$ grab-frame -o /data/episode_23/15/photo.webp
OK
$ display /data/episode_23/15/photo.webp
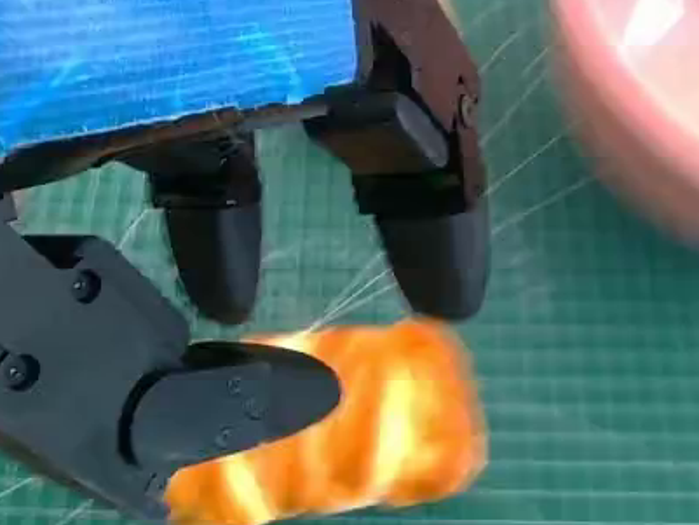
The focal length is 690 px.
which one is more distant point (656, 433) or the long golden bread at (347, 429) point (656, 433)
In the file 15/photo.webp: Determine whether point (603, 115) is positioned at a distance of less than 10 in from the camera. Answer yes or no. yes
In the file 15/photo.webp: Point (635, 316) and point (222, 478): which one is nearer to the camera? point (222, 478)
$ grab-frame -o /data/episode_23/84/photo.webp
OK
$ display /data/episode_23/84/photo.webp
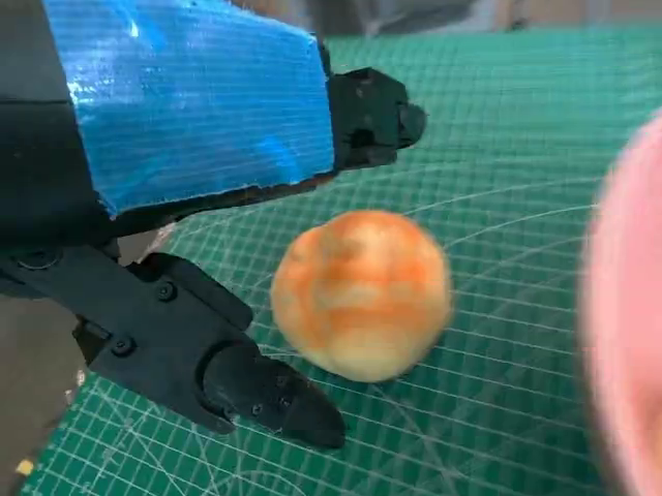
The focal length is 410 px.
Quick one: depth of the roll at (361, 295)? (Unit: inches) 6.0 in
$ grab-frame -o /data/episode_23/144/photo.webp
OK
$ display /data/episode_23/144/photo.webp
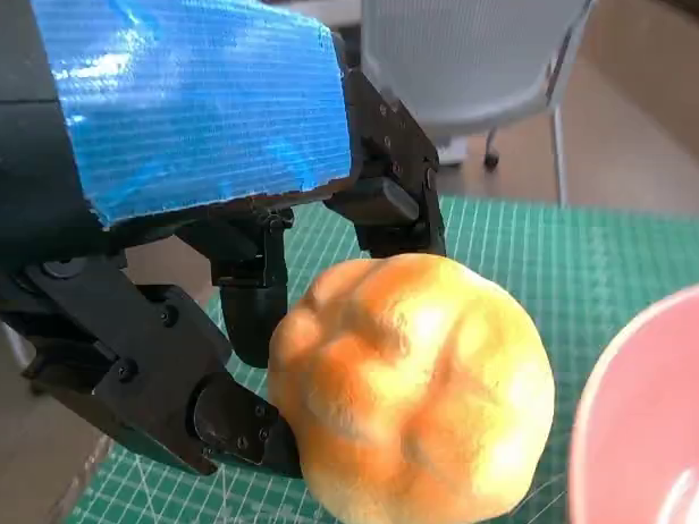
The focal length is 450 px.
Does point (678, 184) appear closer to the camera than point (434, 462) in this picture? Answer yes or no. no
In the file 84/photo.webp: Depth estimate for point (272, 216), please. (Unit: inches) 9.9 in
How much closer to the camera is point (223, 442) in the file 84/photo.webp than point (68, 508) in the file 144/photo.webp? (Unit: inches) 1.7 in
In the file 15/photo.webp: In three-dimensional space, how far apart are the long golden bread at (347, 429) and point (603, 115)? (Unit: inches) 4.9 in
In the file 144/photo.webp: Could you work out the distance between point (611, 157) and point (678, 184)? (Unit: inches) 8.2 in
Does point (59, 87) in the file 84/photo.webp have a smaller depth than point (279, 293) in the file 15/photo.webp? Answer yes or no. yes
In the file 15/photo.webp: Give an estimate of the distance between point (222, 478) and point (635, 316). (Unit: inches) 6.8 in
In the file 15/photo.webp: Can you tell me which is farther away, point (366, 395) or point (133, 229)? point (133, 229)
